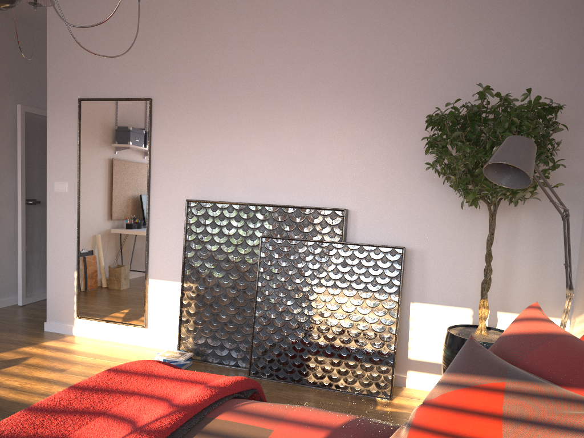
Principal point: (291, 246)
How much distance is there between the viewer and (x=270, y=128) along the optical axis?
373 cm

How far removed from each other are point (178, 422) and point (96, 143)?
321 centimetres

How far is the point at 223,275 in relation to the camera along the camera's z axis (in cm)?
382

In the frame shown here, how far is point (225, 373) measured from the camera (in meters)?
3.68

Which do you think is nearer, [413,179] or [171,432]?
[171,432]

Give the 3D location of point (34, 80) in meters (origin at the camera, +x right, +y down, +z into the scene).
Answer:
(-2.75, -1.78, 5.39)

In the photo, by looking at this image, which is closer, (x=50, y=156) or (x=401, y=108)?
(x=401, y=108)

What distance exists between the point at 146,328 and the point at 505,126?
3082 mm

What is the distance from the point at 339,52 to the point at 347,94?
0.29 meters

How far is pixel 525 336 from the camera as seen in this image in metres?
1.64

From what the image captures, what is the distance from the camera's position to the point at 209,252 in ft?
12.6

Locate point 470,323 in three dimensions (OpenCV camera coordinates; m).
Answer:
(1.22, 0.52, 3.43)

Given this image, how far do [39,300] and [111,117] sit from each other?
102 inches

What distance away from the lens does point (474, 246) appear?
3384mm

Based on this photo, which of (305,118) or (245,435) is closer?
(245,435)

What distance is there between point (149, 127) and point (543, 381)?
136 inches

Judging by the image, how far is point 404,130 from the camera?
11.3ft

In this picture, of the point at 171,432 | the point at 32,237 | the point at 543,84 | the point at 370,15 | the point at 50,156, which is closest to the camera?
the point at 171,432

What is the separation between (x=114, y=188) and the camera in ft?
13.6

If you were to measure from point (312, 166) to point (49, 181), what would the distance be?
234 cm

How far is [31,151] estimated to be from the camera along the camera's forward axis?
5290mm

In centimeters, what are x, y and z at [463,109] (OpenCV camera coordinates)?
(102, -82, 300)

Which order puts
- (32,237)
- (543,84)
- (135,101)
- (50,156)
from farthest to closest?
1. (32,237)
2. (50,156)
3. (135,101)
4. (543,84)
